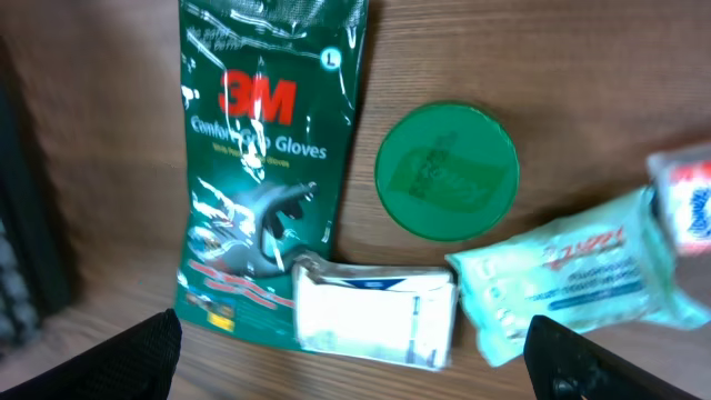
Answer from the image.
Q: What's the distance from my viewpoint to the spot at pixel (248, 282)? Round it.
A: 31 centimeters.
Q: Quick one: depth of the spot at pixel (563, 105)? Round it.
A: 22 centimeters.
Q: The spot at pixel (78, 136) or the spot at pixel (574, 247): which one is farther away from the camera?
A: The spot at pixel (78, 136).
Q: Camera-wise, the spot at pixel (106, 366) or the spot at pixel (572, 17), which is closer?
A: The spot at pixel (106, 366).
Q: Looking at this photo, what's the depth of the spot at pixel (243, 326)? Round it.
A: 32 centimeters.
